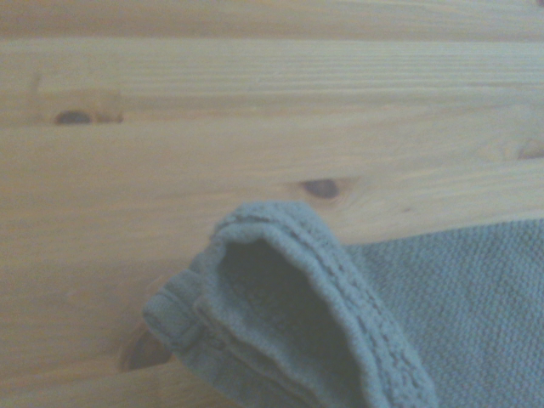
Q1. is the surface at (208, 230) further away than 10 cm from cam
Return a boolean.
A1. true

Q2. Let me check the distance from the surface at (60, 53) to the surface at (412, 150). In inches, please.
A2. ~9.6 in

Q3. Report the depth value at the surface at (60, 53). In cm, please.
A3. ~32.0 cm

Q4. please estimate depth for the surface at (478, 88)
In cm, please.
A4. ~41.1 cm

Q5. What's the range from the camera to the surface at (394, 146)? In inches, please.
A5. ~14.5 in

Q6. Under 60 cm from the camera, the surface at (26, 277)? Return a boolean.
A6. true

